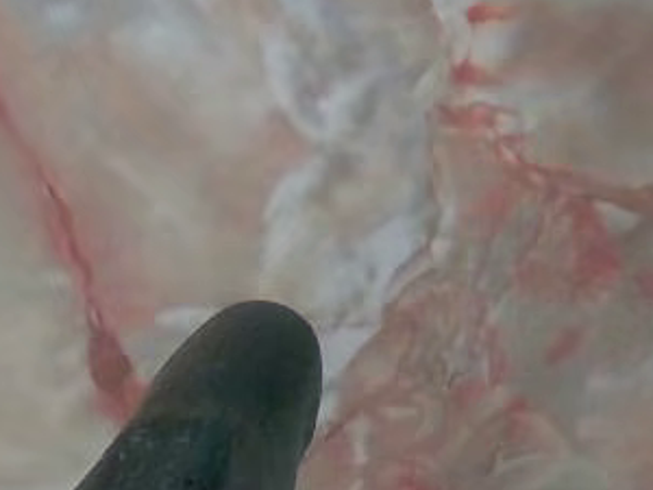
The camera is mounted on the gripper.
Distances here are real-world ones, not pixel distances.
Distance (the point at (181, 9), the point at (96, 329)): 12.9cm
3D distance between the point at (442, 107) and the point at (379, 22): 4.3cm
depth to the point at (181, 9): 28.5cm
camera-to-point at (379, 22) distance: 30.4cm
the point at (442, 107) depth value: 33.0cm
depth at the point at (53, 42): 28.2cm
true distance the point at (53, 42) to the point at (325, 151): 9.5cm
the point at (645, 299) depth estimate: 43.2cm
